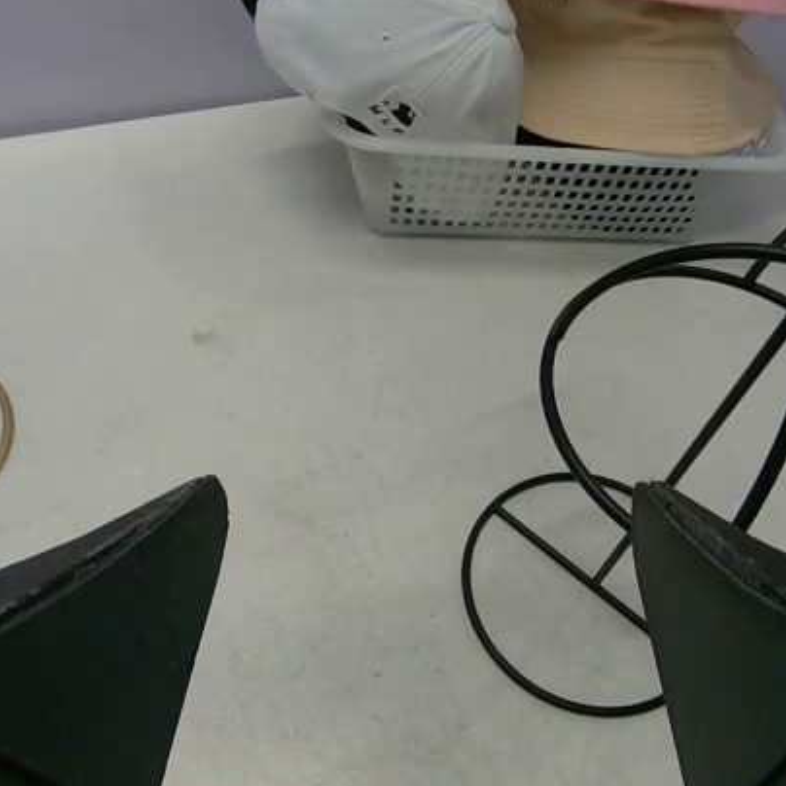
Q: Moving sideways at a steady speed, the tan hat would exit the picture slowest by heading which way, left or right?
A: left
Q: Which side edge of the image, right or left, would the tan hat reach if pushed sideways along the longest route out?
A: left
